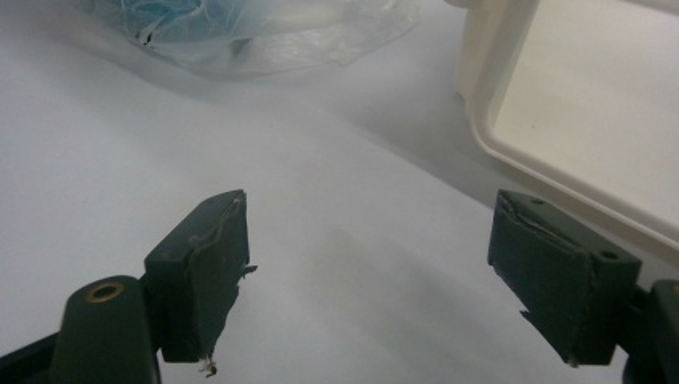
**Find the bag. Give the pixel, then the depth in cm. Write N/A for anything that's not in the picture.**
(241, 24), 18.2 cm

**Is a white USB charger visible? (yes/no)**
No

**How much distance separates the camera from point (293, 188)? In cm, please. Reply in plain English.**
Point (293, 188) has a depth from the camera of 14.9 cm.

